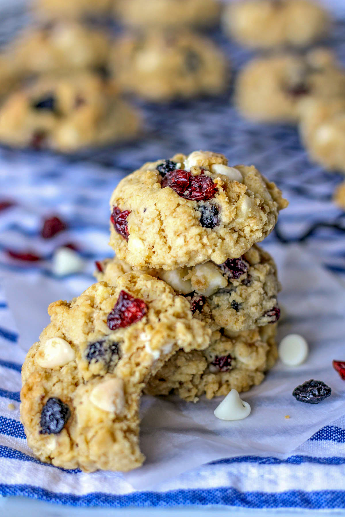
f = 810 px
- What's the camera's distance to the point at 134,219 in centimeters? Answer in JSON.
- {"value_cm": 23.6}
- Range to the red dried cranberry at 190,185 in centimeters? Answer in JSON.
- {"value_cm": 23.4}
- Tell me the distance from the viewpoint to the white chocolate chip at 232,407. Measure in centimeters. Answer in JSON.
- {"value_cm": 23.9}
- Say the depth of the point at 75,363. Measure in centimeters. Answer in JSON.
- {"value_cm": 22.7}
